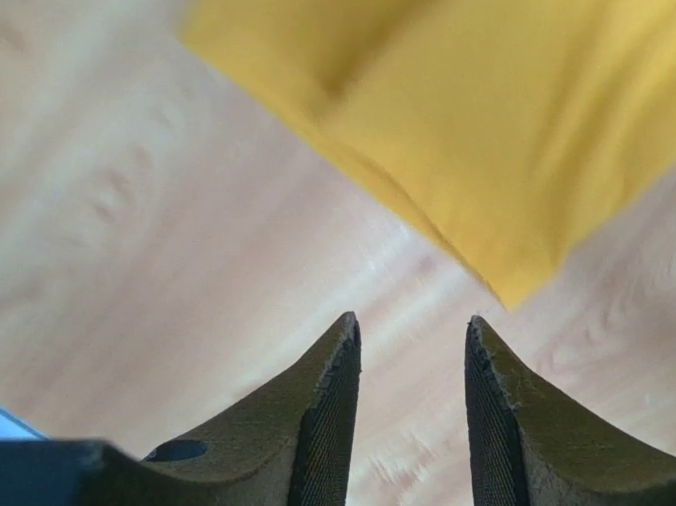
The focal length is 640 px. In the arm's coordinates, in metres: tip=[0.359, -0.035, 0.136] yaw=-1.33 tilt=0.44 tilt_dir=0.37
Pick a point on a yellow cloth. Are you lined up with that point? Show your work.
Yellow cloth: at (505, 43)
Where the gripper would land: (434, 172)
Offset right in the picture: about 0.025 m
Offset up in the picture: about 0.051 m
Picture right, in the arm's axes = (cos(yaw), sin(yaw)) = (cos(-1.33), sin(-1.33)) = (0.238, -0.971)
Picture up, in the arm's axes = (-sin(yaw), cos(yaw)) = (0.971, 0.238)
Move = offset right * picture right + offset up * picture up = 0.025 * (0.238, -0.971) + 0.051 * (0.971, 0.238) = (0.055, -0.012) m
Target = tip + move = (0.359, -0.035) + (0.055, -0.012) = (0.414, -0.047) m
Distance to move = sqrt(0.055^2 + (-0.012)^2) = 0.056 m
Lined up (within 0.02 m)? 0.056 >= 0.02, so no
